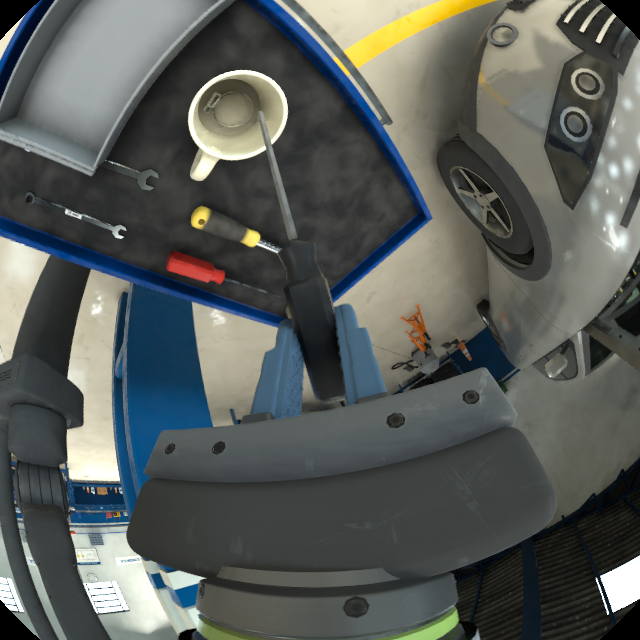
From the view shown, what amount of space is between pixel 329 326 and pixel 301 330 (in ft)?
0.049

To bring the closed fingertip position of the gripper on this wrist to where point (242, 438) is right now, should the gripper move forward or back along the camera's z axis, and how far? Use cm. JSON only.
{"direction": "back", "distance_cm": 8.8}

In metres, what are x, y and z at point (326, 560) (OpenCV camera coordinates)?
(0.001, 0.045, 0.033)

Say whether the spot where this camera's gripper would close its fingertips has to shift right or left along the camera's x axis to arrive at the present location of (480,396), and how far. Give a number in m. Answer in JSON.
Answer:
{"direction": "right", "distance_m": 0.042}

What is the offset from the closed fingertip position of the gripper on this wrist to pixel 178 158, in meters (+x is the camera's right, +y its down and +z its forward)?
(-0.160, -0.187, 0.065)

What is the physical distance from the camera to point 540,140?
0.413 metres

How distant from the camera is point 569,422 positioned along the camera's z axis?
11.016ft

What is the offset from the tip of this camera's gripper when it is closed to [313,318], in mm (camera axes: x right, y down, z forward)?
(-3, -4, -20)

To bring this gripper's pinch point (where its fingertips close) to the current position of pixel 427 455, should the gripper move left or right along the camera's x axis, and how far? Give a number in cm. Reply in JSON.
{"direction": "right", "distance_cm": 2.5}

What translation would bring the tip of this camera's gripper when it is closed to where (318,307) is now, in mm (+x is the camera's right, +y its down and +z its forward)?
(0, -10, -21)

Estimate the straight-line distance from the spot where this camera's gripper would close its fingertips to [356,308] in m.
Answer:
2.008

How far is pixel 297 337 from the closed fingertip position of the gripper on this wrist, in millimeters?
19

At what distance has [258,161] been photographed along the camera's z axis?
26.6 cm

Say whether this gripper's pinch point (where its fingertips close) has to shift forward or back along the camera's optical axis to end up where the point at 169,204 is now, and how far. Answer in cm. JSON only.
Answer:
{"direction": "forward", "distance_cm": 10.4}

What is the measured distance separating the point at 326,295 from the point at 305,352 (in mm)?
33

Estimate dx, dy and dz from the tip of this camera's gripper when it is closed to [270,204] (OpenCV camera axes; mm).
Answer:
(-67, -162, 169)

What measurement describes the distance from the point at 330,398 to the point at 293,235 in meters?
0.095

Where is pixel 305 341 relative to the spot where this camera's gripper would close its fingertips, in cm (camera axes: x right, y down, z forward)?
(-0.7, 0.8, -1.8)

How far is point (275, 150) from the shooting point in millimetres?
263

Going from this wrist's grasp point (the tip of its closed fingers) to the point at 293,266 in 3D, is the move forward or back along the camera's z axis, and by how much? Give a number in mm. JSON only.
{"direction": "back", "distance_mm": 19}
